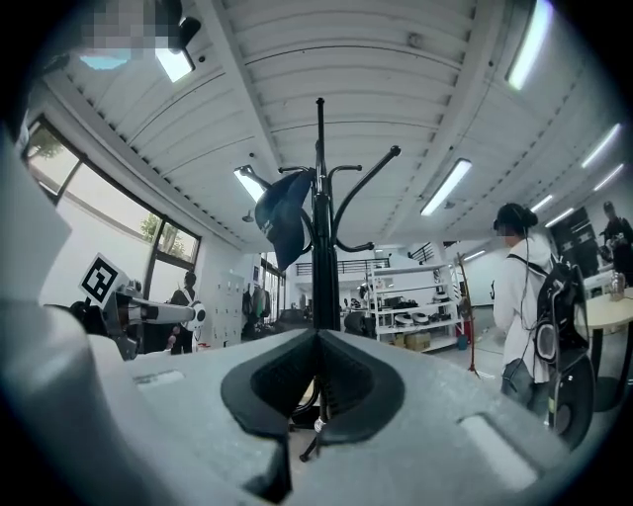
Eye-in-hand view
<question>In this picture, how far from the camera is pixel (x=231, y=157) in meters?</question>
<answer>1.47</answer>
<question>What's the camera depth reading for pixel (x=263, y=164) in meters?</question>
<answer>1.63</answer>
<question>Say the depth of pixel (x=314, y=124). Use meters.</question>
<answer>1.21</answer>
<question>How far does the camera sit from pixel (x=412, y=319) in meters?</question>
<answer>2.67</answer>
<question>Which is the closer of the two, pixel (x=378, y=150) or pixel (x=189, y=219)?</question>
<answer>pixel (x=378, y=150)</answer>
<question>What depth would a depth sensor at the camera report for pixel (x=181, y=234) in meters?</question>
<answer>2.26</answer>
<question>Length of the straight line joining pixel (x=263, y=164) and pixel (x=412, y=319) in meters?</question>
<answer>3.73</answer>
